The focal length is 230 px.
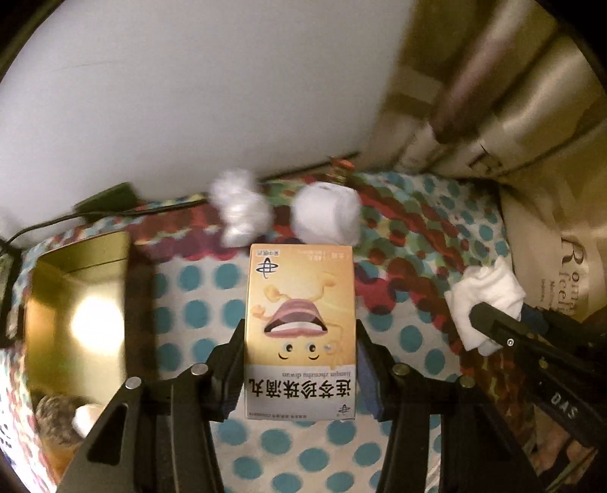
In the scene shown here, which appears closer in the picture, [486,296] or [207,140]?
[486,296]

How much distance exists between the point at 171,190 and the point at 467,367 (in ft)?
1.197

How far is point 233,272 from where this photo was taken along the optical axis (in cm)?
19.2

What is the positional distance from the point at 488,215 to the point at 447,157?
107 mm

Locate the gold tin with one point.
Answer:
(80, 303)

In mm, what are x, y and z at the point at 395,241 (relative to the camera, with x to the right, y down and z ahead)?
(95, -20, 217)

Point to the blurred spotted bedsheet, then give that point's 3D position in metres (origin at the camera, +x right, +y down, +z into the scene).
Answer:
(197,303), at (-0.085, 0.036, 0.179)

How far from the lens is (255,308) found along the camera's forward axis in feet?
0.337

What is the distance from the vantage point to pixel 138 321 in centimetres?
13.9

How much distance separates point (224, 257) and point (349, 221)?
11.1 cm

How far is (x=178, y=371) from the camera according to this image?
0.154 m

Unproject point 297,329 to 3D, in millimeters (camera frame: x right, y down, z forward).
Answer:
(-1, 30, 99)

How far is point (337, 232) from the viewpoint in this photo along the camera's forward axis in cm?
17.3

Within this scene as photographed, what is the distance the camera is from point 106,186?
0.187 meters

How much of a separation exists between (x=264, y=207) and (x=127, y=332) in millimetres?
142

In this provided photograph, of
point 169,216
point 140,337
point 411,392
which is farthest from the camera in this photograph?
point 169,216

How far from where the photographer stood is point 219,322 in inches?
6.84

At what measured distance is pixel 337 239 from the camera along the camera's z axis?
176 millimetres

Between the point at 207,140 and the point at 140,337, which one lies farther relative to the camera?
the point at 207,140

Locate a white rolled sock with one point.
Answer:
(482, 292)

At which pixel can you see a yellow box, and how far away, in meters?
[300,322], 0.100 meters

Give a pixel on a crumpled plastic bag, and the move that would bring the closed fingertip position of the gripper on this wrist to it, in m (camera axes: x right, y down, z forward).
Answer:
(239, 212), offset (-0.048, -0.074, 0.049)

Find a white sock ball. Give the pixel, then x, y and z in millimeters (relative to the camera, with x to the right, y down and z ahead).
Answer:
(326, 216), at (21, -34, 172)
